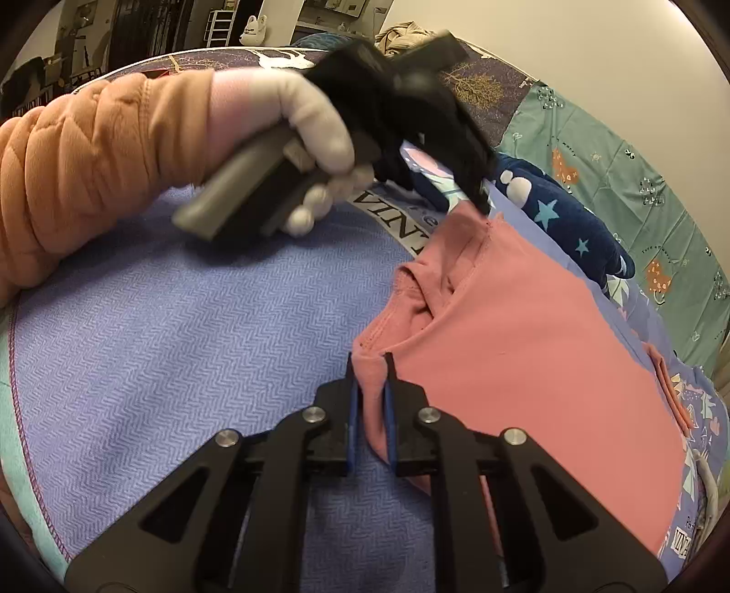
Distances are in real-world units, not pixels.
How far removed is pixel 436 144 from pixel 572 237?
351mm

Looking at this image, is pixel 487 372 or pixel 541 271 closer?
pixel 487 372

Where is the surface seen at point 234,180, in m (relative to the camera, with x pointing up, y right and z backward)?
(0.051, -0.061, -0.114)

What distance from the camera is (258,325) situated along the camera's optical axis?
0.115m

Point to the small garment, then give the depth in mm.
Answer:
(525, 365), 140 mm

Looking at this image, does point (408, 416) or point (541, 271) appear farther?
point (541, 271)

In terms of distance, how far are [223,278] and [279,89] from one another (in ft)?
0.309

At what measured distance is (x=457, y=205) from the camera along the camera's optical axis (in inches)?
8.76

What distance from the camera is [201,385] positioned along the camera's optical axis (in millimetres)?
89

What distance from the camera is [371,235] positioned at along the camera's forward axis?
18.4 centimetres

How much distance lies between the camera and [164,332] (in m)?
0.095

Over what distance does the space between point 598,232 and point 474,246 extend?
305mm

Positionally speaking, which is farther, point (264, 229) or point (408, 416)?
point (264, 229)

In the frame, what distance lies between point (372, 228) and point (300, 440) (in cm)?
15.0

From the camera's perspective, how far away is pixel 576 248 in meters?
0.338

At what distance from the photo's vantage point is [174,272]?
115mm

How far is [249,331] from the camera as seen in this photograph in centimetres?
11.2

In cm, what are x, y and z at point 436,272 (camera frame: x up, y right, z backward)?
(1.0, 4.3, -16.5)
